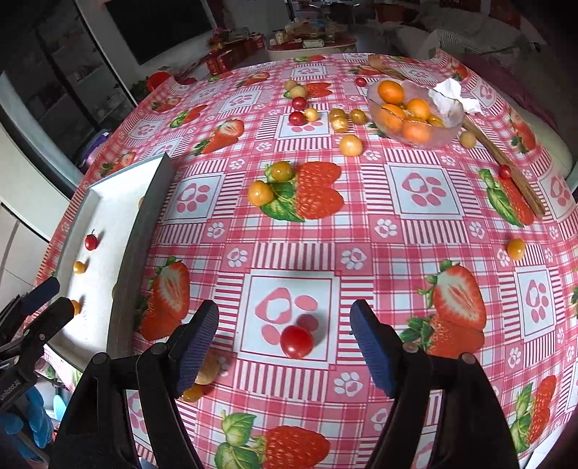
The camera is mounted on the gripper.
Query: Please work out how wide the red cherry tomato near (296,339) is. Answer in a sentence.
Result: A grasp on the red cherry tomato near (296,339) requires a jaw opening of about 2.1 cm.
Query: Measure how far the red cherry tomato near (296,339) and the white tissue near (442,88) are from each other. Answer in a sentence.
Result: Measured point to point, the red cherry tomato near (296,339) and the white tissue near (442,88) are 40.2 cm apart.
Query: In terms of depth, which comes first from the camera: the white tissue or the red cherry tomato near (296,339)? Answer in a sentence.
Result: Of the red cherry tomato near (296,339) and the white tissue, the one nearer the lens is the red cherry tomato.
